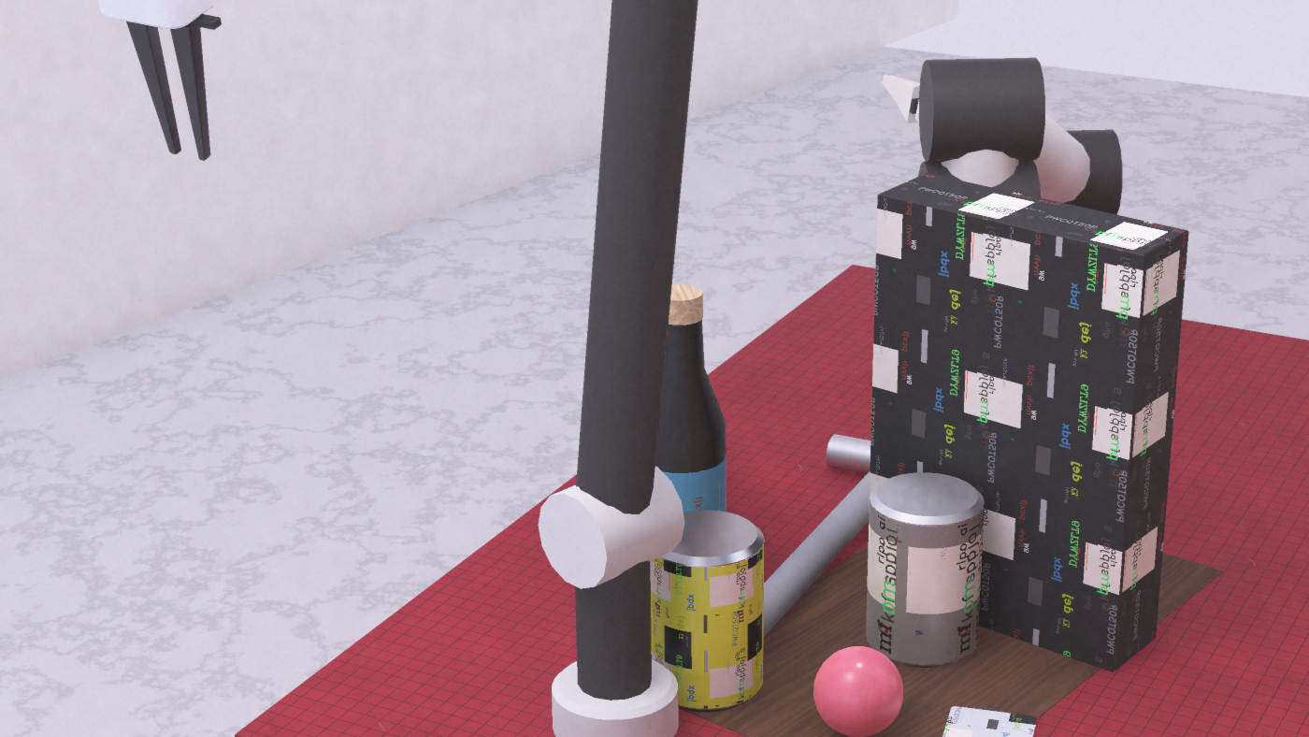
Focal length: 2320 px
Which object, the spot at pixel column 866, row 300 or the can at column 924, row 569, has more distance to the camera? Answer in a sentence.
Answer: That would be the spot at pixel column 866, row 300.
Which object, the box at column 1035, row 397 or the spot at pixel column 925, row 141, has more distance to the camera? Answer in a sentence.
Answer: That would be the spot at pixel column 925, row 141.
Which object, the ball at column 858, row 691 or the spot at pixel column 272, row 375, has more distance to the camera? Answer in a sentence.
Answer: That would be the spot at pixel column 272, row 375.
